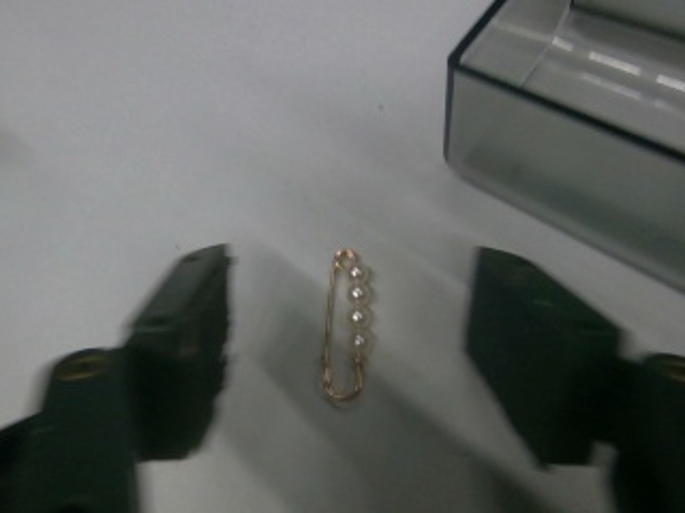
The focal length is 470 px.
What's nearer the camera in this picture, point (591, 163) or point (93, 315)? Point (591, 163)
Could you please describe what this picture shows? A gold-coloured safety pin decorated with pearl-like beads lies on a pale surface between two dark gripper fingers, with part of a clear, smoky container at the upper right.
Please determine how far apart the pearl pin at (347, 325) and point (591, 163) are. [inches] About 2.5 in
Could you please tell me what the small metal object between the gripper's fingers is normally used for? It is normally used to fasten pieces of fabric or clothing together, and also as decoration.
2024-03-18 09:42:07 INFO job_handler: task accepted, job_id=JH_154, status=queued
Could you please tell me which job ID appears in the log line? The job ID is JH_154.
